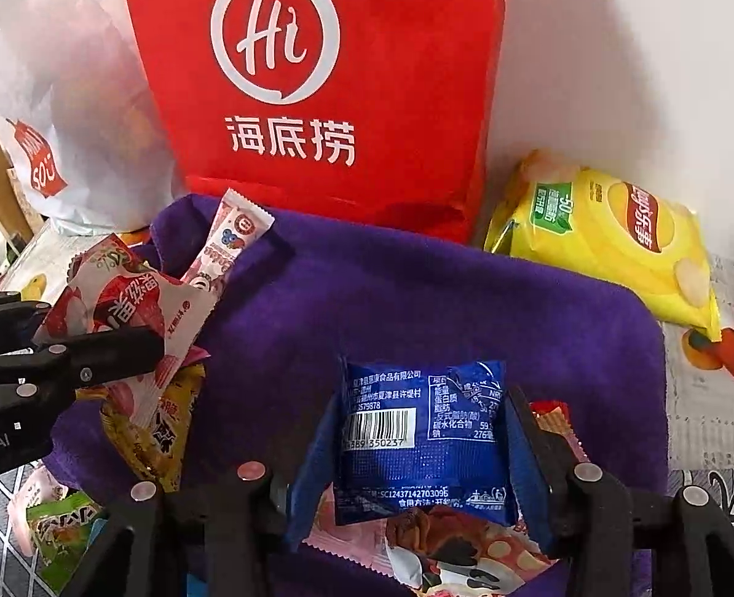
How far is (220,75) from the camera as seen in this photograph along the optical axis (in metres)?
0.186

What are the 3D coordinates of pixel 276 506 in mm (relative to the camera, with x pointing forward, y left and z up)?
(72, 21, -44)

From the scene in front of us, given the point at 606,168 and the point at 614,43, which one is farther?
the point at 606,168

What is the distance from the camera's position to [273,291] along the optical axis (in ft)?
0.810

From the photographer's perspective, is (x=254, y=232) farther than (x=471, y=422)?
Yes

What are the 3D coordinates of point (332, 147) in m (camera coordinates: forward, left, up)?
(0.201, 0.021, 0.084)

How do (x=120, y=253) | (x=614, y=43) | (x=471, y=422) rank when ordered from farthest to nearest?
(x=614, y=43) > (x=120, y=253) > (x=471, y=422)

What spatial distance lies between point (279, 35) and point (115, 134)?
0.180 metres

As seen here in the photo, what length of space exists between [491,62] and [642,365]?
6.73 inches

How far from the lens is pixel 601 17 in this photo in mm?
164

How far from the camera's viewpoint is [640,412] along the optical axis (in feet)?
0.476

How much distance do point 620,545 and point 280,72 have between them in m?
0.229

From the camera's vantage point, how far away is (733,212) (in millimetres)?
213

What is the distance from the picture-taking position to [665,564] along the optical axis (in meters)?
0.043

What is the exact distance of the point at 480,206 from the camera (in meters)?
0.250

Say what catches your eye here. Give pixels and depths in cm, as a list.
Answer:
- blue packet (424,438): 9.7 cm
- yellow chip bag (611,235): 20.5 cm

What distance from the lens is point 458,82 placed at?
14.5 centimetres

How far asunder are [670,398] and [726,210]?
0.200 m
